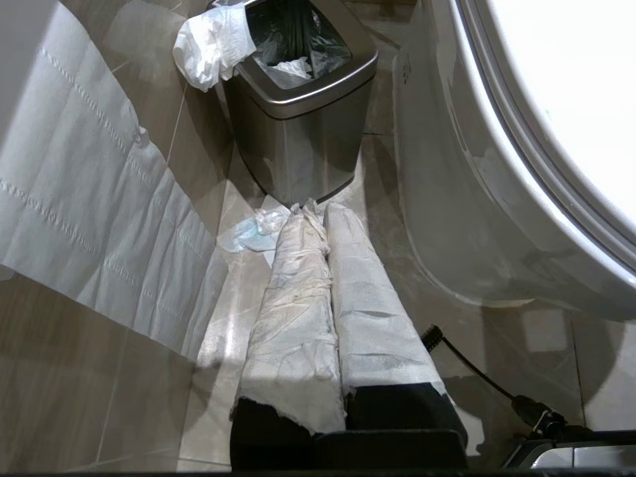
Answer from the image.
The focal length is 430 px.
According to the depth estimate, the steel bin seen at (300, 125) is twenty-three inches from the camera.
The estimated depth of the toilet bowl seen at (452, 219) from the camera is twenty-four inches.
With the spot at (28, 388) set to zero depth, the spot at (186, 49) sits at nine inches.
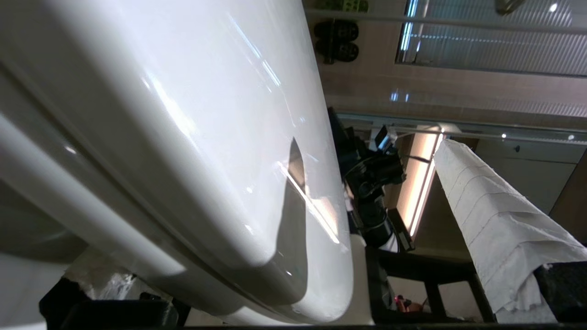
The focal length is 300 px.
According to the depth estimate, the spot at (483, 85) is sixty-four inches from the camera.
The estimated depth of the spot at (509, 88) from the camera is sixty-four inches.
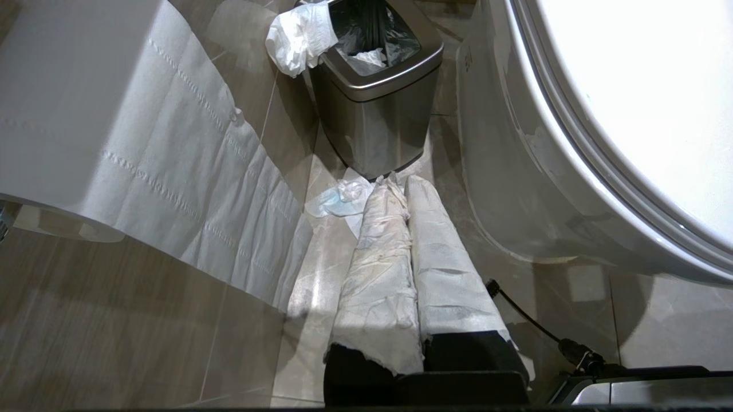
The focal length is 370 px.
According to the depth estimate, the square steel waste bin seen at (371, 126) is twenty-five inches from the camera.
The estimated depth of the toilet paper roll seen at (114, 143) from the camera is six inches.
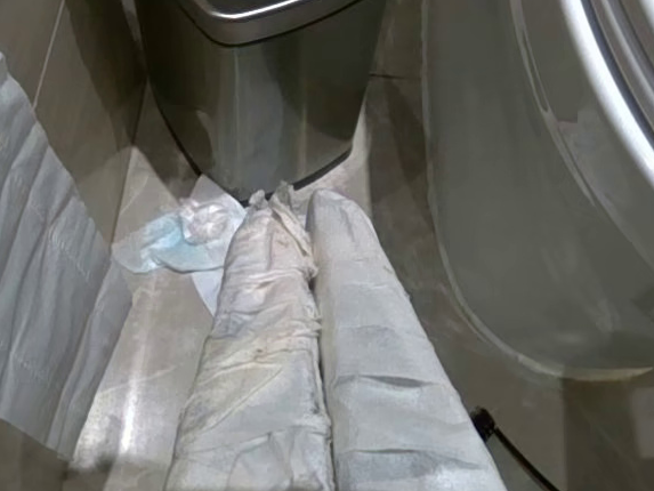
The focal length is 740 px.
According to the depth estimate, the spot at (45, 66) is twenty inches from the camera.
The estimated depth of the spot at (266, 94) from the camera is twenty-five inches.
